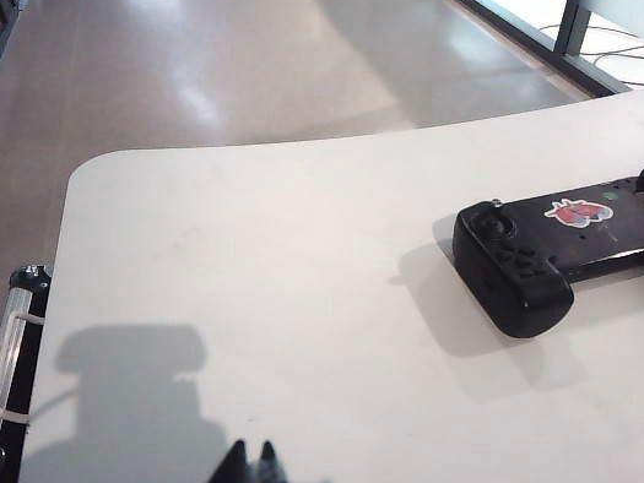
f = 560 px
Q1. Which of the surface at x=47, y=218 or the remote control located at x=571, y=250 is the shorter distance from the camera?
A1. The remote control located at x=571, y=250

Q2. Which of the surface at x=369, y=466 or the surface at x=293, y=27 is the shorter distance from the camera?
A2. The surface at x=369, y=466

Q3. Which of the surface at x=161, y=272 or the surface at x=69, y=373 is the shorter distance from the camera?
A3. The surface at x=69, y=373

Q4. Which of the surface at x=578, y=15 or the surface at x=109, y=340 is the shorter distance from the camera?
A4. The surface at x=109, y=340

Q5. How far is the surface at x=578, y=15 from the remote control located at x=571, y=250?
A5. 2.174 meters

